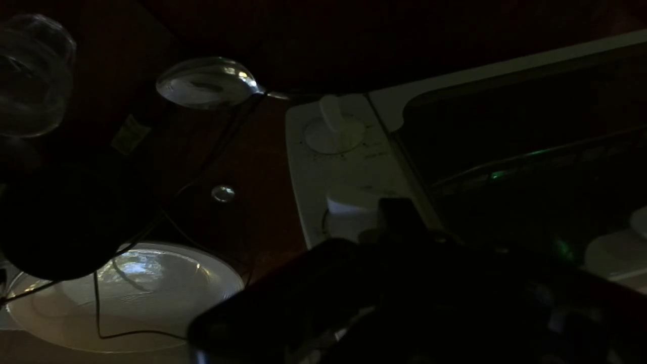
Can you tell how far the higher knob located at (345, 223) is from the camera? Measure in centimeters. Roughly 19.1 cm from the viewpoint.
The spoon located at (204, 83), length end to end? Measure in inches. 2.5 in end to end.
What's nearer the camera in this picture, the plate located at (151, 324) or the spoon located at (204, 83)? The spoon is the nearer one.
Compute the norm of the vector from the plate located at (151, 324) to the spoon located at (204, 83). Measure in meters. Looks like 0.328 m.
